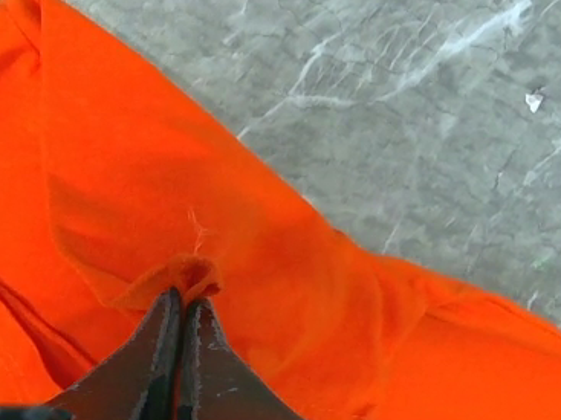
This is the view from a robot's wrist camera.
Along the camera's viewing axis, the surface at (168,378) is 9.2 cm out.
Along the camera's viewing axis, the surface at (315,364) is 26.0 cm out.
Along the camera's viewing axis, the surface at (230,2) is 24.1 cm out.
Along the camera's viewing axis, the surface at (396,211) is 28.1 cm out.
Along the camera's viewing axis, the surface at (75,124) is 21.4 cm out.
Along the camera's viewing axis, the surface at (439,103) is 28.0 cm out.
